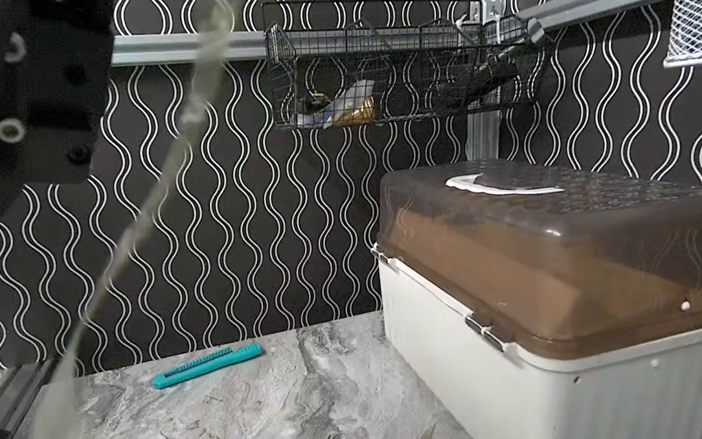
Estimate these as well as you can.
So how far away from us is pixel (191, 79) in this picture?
62.8 cm
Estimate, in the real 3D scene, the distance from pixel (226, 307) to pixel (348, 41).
42.7 cm
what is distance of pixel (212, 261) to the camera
67.6 cm
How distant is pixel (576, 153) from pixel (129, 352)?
72.7 cm
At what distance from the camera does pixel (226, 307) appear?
69.5 cm
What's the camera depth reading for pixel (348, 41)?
66.6 cm
